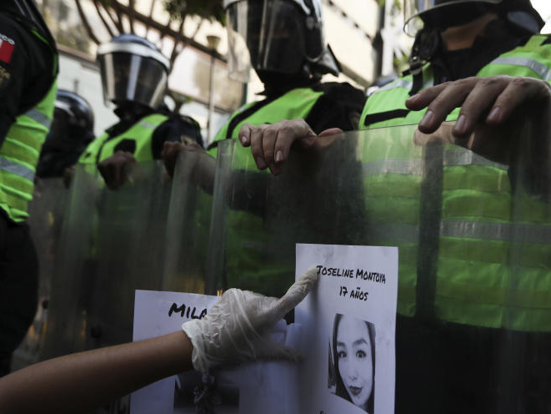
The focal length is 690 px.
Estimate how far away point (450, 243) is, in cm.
72.3
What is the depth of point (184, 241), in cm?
98.3
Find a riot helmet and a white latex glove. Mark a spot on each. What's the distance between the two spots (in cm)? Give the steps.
Riot helmet: at (276, 26), depth ≈ 173.9 cm
White latex glove: at (243, 325), depth ≈ 74.3 cm
Offset across the image ≈ 59.2 cm
Depth offset = 173.9 - 74.3 = 99.6 cm
Distance = √(offset across the image² + depth offset²) = √(59.2² + 99.6²) = 115.9 cm
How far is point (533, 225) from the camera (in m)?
0.660
